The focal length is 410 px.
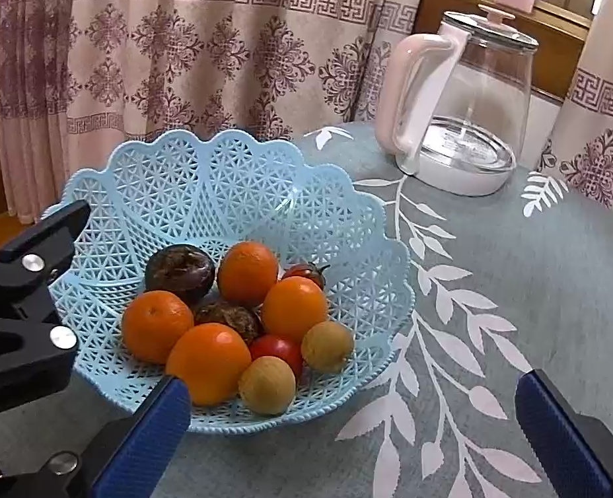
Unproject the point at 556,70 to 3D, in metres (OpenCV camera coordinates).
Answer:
(0.371, -0.279, 0.491)

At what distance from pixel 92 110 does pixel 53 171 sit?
38.6 centimetres

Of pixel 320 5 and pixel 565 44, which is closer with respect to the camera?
pixel 565 44

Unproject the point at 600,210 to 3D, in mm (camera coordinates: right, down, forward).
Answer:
(399, -57, 448)

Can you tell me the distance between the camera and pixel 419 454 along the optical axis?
0.191 metres

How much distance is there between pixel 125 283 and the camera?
0.240m

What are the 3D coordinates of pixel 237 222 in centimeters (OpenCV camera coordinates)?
(-5.1, -2.0, 29.8)

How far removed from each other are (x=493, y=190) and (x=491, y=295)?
0.190 metres

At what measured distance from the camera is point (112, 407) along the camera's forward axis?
183 millimetres

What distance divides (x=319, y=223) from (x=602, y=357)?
248 mm

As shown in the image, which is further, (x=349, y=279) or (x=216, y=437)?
(x=349, y=279)

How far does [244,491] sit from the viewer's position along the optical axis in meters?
0.164

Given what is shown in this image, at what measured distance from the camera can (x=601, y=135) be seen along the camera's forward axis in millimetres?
459

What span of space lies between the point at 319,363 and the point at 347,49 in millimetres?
544

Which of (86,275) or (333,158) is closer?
(86,275)

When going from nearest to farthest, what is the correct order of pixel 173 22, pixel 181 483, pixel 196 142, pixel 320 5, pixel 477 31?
1. pixel 181 483
2. pixel 196 142
3. pixel 477 31
4. pixel 320 5
5. pixel 173 22

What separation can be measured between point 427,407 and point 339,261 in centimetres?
11.2

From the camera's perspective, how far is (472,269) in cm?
31.7

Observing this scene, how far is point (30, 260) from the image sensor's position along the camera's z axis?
10.2 centimetres

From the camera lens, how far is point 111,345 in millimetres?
199

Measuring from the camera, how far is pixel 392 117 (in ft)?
1.257

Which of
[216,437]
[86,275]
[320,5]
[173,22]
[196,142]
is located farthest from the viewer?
[173,22]

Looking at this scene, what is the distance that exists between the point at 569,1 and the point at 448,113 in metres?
0.462
